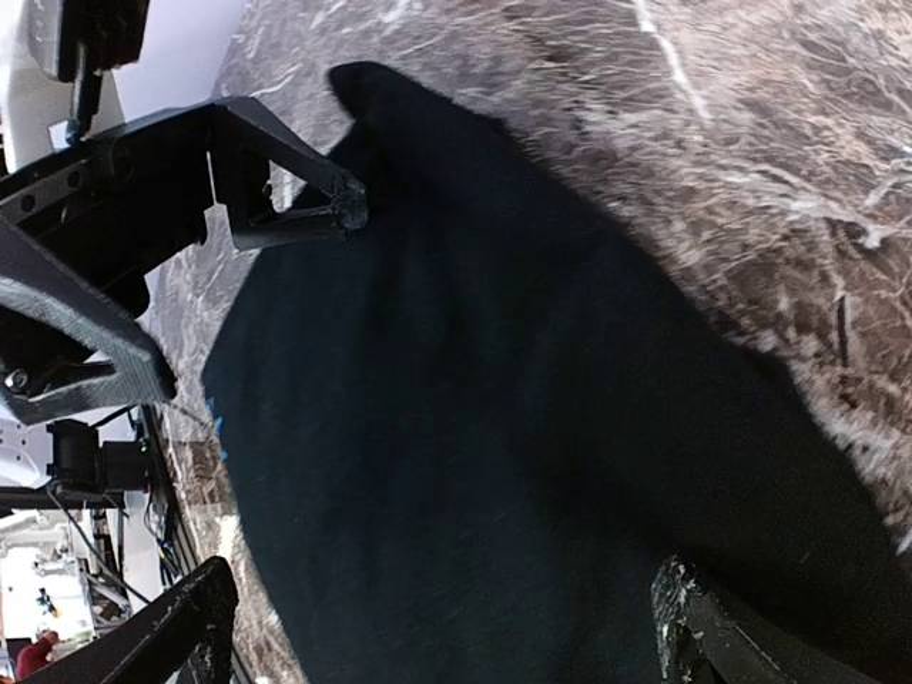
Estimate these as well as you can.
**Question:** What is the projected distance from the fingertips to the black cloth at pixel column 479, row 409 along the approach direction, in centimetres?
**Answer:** Around 6.3 cm.

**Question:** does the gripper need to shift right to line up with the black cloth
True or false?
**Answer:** True.

